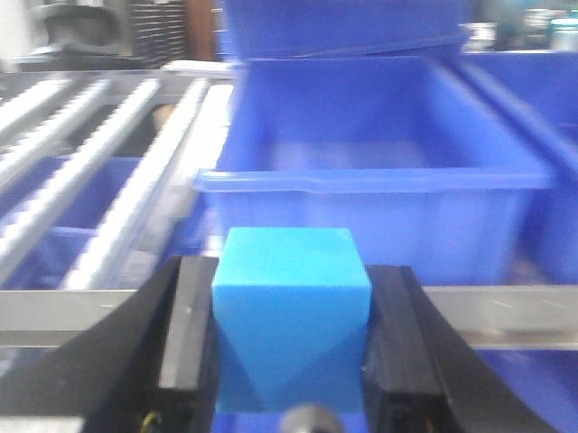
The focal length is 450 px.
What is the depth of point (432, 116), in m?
0.801
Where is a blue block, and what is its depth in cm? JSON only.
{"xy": [292, 288], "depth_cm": 9.5}
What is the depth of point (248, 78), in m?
0.770
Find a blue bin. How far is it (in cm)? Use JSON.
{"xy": [380, 148], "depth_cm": 85.0}
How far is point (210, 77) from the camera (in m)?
1.276
